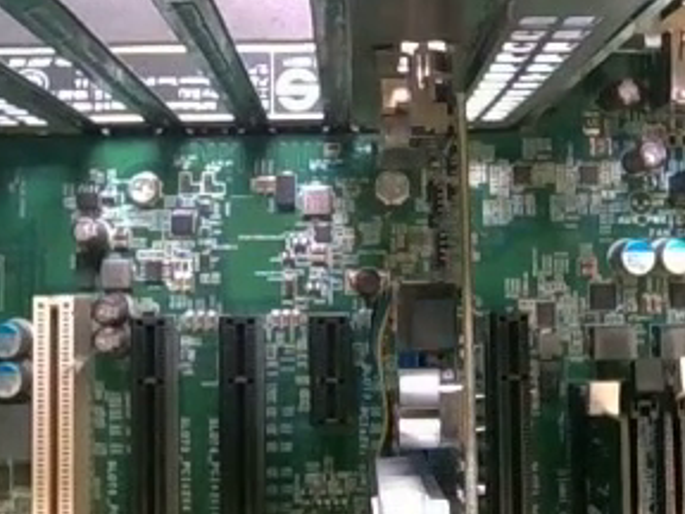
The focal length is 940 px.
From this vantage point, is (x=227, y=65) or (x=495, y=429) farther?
(x=495, y=429)

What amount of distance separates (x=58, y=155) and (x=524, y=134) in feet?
0.367

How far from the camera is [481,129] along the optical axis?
0.735ft

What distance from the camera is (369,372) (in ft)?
0.727

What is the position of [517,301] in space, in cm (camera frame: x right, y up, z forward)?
(4.1, -1.0, 22.3)

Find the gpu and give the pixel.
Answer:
(422, 465)

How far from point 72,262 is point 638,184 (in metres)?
0.136

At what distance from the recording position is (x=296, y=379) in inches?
8.76

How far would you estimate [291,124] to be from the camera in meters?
0.220

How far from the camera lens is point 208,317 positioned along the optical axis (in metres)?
0.222

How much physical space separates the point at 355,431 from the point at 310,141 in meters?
0.070

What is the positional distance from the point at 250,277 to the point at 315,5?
0.107 metres

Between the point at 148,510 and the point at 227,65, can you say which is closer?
the point at 227,65

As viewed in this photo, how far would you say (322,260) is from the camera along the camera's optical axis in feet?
0.731

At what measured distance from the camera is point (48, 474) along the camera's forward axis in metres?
0.210

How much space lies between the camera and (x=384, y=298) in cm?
22.1

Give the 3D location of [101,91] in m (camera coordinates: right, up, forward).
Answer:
(-0.048, 0.033, 0.185)

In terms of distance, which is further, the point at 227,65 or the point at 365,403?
the point at 365,403
